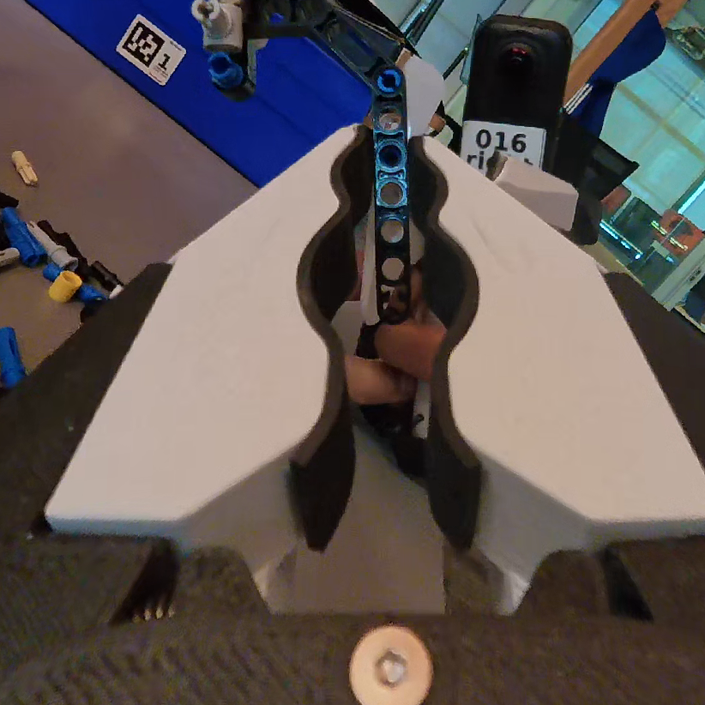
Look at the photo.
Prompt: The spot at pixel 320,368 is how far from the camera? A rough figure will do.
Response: 8 cm

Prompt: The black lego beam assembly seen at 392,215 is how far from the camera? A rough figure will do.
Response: 13 cm

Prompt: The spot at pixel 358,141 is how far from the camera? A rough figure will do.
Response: 12 cm

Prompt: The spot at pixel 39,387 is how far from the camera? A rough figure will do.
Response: 8 cm

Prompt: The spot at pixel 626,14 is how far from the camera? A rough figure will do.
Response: 251 cm

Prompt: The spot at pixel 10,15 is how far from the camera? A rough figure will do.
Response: 40 cm

